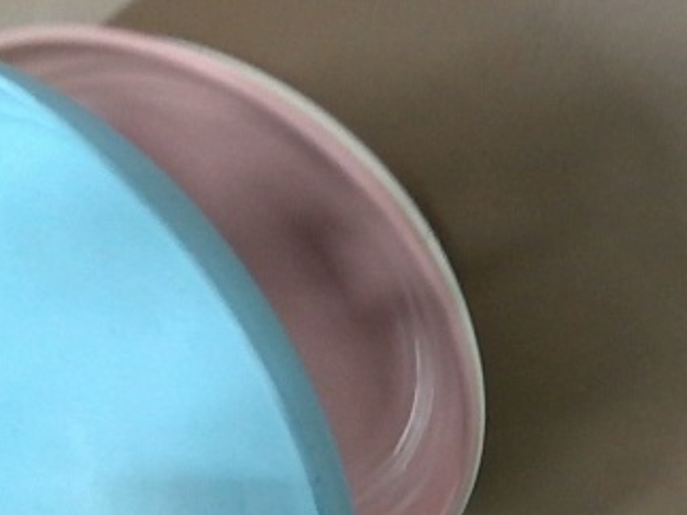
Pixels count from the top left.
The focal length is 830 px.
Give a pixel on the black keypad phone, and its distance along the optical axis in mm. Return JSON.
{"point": null, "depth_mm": null}

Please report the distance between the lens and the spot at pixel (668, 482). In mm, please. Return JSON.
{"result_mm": 227}

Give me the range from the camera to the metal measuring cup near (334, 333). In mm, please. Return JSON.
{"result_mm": null}

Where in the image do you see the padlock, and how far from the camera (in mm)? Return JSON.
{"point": null, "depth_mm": null}

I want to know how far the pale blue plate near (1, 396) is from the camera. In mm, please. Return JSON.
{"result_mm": 200}

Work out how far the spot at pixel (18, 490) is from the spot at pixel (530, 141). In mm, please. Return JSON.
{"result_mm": 154}

